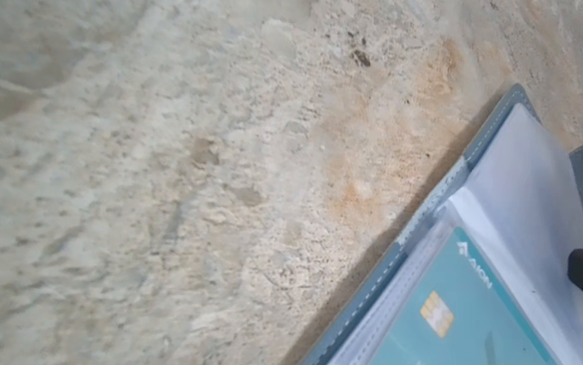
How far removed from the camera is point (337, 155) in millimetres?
117

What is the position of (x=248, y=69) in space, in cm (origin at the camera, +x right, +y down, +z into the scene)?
(-1.0, -2.6, 11.4)

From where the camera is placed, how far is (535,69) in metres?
0.181

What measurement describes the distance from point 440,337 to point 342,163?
54mm

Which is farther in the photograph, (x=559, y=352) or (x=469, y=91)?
(x=469, y=91)

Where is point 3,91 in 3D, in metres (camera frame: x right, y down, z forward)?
(-0.051, -0.014, 0.090)

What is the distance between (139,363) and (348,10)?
111 mm

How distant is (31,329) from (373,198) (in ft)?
0.270

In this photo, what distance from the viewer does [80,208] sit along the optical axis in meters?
0.088

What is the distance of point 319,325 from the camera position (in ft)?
0.323

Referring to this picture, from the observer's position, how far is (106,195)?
9.1 cm

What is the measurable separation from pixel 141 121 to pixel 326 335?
61 mm

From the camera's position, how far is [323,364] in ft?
0.295

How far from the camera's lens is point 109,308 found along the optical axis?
84 millimetres

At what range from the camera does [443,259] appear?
109 mm

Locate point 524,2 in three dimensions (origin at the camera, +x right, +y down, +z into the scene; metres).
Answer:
(0.115, -0.083, 0.192)

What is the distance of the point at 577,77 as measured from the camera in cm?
20.0

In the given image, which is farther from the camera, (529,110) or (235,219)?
(529,110)

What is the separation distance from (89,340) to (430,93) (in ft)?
0.399

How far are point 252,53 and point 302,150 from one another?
0.086 ft

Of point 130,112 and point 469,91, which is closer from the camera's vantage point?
point 130,112

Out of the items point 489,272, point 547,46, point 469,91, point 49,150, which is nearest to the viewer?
point 49,150

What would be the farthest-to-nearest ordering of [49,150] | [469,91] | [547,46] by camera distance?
[547,46]
[469,91]
[49,150]
